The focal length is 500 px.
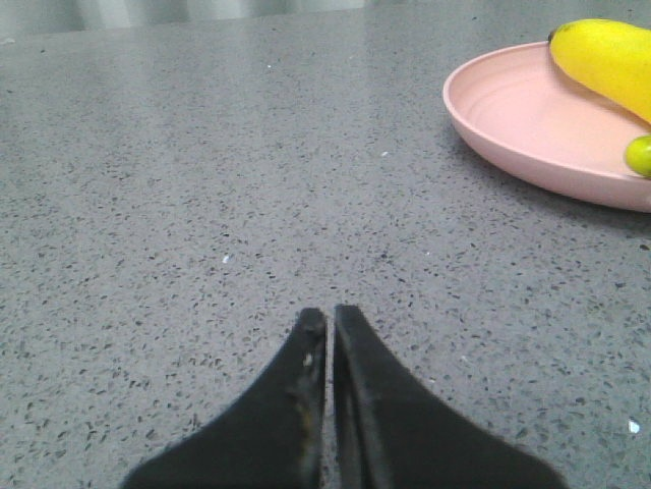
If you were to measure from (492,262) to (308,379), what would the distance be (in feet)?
0.48

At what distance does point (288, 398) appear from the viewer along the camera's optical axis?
0.07 metres

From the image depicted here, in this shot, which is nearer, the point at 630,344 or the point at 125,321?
the point at 630,344

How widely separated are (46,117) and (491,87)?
32.1 centimetres

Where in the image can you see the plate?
(519,122)

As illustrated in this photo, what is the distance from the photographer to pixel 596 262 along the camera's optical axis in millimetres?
203

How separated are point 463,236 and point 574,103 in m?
0.16

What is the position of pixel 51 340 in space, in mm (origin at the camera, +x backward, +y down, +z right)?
(-186, 43, -101)

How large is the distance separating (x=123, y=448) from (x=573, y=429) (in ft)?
0.43

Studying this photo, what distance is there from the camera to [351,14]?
0.59 meters

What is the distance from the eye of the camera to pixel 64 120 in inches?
14.55

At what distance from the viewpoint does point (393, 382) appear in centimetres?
7.8

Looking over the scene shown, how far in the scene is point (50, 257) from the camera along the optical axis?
23.0 cm

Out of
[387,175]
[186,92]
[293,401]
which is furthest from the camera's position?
[186,92]

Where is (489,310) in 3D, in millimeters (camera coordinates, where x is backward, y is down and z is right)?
(-185, 31, 60)

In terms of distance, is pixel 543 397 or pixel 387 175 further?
pixel 387 175

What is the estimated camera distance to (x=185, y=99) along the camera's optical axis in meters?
0.39

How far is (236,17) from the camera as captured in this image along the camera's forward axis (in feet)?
2.09
